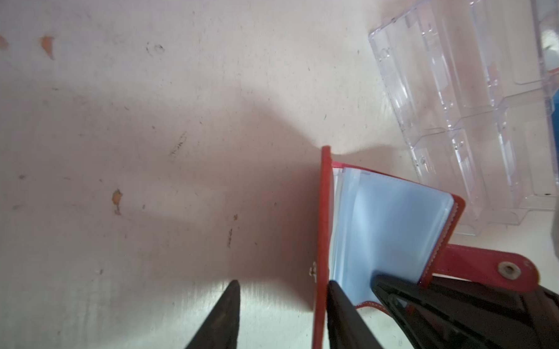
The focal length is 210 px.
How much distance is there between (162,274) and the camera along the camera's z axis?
10.6 centimetres

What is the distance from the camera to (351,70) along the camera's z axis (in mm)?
156

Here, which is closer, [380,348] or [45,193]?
[380,348]

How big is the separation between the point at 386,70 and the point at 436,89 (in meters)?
0.042

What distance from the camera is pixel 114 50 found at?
9.5cm

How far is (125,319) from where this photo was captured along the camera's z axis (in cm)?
10.0

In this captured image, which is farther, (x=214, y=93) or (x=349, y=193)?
(x=349, y=193)

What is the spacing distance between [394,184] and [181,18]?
0.147 m

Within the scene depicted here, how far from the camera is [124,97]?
97mm

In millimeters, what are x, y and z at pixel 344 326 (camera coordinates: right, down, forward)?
(22, 47, 69)

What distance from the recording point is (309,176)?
14.1 cm

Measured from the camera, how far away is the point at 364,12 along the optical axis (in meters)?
0.161

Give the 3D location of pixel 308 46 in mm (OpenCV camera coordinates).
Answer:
(20, -79, 139)

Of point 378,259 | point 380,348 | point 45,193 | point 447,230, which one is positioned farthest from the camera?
point 378,259

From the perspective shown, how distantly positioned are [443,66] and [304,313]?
200 mm

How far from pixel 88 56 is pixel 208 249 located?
98 millimetres

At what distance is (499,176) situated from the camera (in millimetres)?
181
